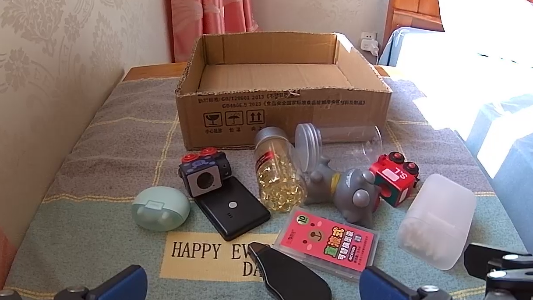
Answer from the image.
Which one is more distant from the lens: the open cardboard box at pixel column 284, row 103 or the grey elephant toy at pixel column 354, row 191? The open cardboard box.
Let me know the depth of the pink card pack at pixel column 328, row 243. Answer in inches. About 11.1 in.
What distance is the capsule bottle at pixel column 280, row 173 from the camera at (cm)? About 30.5 cm.
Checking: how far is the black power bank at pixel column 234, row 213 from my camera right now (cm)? About 31.2 cm.
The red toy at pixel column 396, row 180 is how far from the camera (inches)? About 12.4 in.
